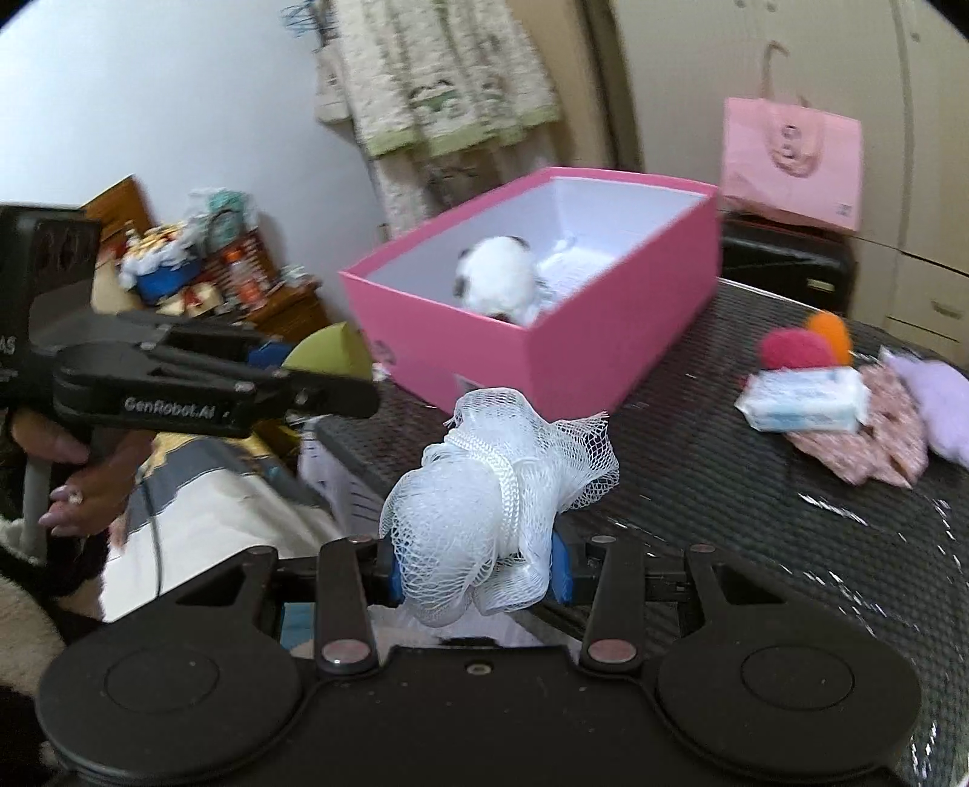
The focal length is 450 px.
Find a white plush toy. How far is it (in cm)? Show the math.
Position in the image: (496, 285)
Edges: (456, 280), (536, 280)
Span in the image = 536 - 456 = 80 px
True span ≈ 6.8 cm
Distance from the camera = focal length * true span / span in the image = 450 * 6.8 / 80 = 38.2 cm
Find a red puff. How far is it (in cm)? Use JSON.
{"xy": [785, 348], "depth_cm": 27.3}
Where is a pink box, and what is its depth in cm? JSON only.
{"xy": [576, 362], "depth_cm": 25.9}
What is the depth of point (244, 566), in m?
0.080
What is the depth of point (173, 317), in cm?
19.8
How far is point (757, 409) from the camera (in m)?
0.261
